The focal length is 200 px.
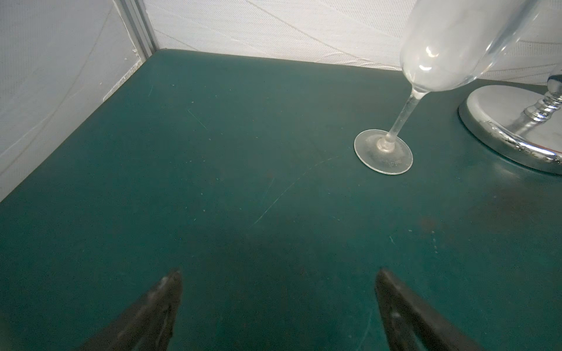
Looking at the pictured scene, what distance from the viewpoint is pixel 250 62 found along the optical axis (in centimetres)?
36.6

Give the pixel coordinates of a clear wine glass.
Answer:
(383, 152)

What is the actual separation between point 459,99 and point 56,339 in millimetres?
517

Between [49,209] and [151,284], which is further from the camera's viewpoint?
[49,209]

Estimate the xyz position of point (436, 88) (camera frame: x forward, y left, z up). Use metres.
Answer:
(0.151, -0.122, 0.058)

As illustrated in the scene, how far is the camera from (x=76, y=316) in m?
0.137

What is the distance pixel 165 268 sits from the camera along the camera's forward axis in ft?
0.514

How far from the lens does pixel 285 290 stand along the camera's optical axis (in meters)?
0.150

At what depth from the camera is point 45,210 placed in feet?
0.599

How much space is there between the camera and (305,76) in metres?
0.340

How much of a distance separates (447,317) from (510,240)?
103 mm

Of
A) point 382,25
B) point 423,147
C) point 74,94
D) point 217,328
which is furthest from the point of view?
point 382,25

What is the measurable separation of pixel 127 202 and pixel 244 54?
0.321m

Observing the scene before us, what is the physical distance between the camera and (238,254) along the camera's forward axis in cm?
16.5

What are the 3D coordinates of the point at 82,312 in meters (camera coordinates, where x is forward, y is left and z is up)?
(0.139, 0.138, -0.095)

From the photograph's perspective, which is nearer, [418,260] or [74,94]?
[418,260]

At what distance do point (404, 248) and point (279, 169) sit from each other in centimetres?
13.5

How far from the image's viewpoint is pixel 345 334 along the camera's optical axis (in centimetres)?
13.6
